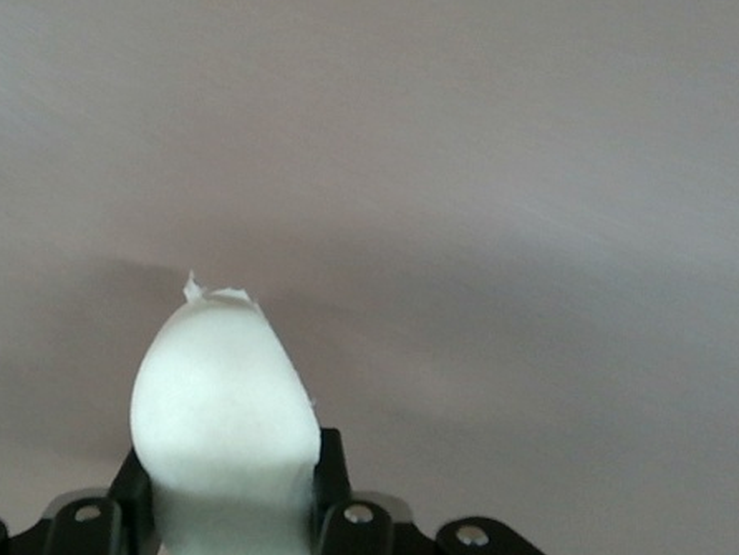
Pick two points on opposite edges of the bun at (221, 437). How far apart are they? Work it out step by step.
Actual size: about 3.9 cm
Edge pixels: (140, 462), (314, 410)
Size in the image = sqrt((314 - 140)^2 + (462 - 410)^2) = 182 px
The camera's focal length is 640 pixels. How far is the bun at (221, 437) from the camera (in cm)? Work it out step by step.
Depth = focal length * actual size / size in the image = 640 * 3.9 / 182 = 13.7 cm
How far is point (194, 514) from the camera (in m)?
0.135
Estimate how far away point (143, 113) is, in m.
0.183
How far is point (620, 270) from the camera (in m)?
0.201
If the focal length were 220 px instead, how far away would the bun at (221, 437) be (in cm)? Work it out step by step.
Depth = focal length * actual size / size in the image = 220 * 3.9 / 182 = 4.7 cm
